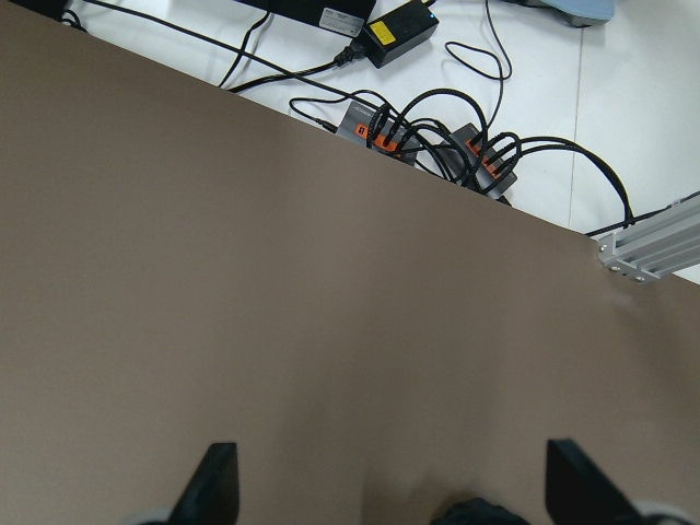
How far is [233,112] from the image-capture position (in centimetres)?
48.7

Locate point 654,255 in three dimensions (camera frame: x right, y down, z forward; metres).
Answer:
(0.318, -0.009, 0.531)

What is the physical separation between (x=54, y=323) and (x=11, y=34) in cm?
26.2

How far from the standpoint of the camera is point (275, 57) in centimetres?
59.9

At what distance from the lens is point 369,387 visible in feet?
1.42

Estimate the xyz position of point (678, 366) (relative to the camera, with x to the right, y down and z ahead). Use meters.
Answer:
(0.359, 0.112, 0.555)

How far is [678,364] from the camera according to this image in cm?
55.6

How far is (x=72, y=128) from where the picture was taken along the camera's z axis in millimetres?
429

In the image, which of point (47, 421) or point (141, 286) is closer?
point (47, 421)

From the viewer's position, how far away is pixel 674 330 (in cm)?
57.2

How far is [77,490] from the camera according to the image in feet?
1.11

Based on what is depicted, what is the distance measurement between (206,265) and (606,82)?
2.315ft

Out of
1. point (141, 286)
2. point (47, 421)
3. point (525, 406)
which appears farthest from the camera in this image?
point (525, 406)

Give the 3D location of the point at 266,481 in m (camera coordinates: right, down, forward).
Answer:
(-0.063, 0.162, 0.379)

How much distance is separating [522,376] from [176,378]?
1.028 feet

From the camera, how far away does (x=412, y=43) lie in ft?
2.15

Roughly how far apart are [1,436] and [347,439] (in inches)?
9.56

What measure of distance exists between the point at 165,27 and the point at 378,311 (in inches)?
15.44

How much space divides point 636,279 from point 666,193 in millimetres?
271

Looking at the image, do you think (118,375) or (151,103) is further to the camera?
(151,103)

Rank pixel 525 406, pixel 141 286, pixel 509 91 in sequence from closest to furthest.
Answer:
pixel 141 286, pixel 525 406, pixel 509 91

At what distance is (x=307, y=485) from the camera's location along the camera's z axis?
1.272ft
